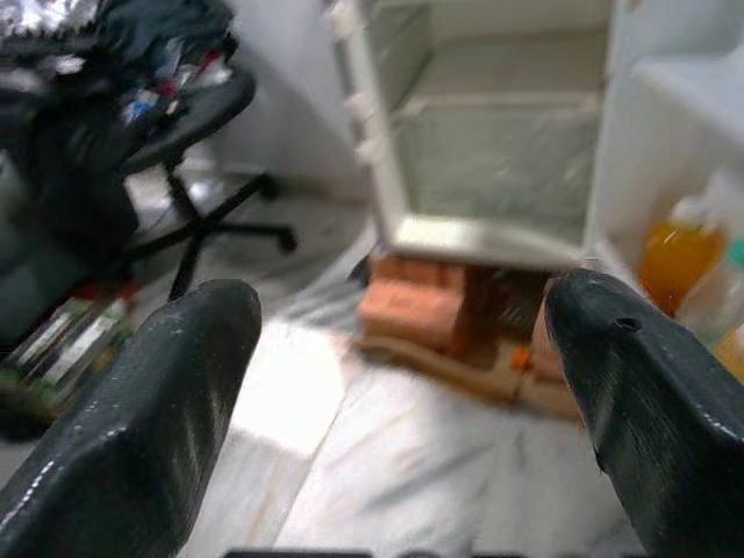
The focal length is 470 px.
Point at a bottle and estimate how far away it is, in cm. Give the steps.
Position in the image: (686, 244)
Edge pixels: (651, 229), (705, 273)
Size in pixels = sqrt((705 - 651)^2 + (273 - 229)^2) = 70 px
Real size ≈ 6.9 cm
Distance = focal length * real size / size in pixels = 470 * 6.9 / 70 = 46.3 cm
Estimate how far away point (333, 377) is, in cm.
100.2
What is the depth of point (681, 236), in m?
0.466
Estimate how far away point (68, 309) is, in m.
1.068
